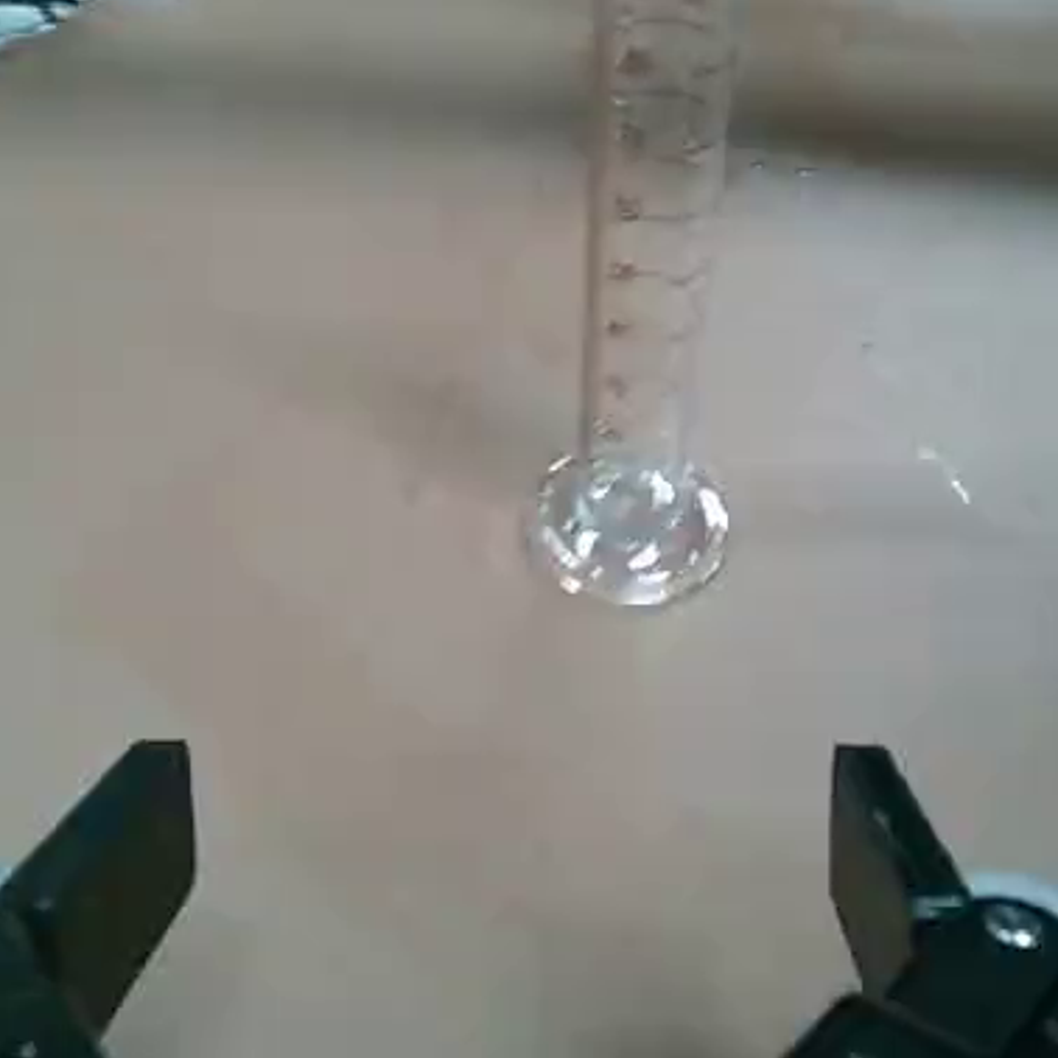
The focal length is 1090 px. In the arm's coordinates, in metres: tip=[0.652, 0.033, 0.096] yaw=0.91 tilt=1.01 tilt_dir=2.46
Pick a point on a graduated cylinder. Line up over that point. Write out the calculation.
Graduated cylinder: pixel (656, 256)
Going straight down, the gripper lands at: (532, 1033)
Offset right in the image: about 0.025 m
Offset up in the image: about 0.121 m
Image right, in the arm's axes = (cos(yaw), sin(yaw)) = (cos(0.91), sin(0.91)) = (0.614, 0.790)
Image up, in the arm's axes = (-sin(yaw), cos(yaw)) = (-0.790, 0.614)
Move = offset right * image right + offset up * image up = 0.025 * (0.614, 0.790) + 0.121 * (-0.790, 0.614) = (-0.080, 0.094) m
Goal = tip + move = (0.652, 0.033) + (-0.080, 0.094) = (0.572, 0.127) m
Distance to move = sqrt((-0.080)^2 + 0.094^2) = 0.123 m
Already lined up (within 0.02 m)? 0.123 >= 0.02, so no
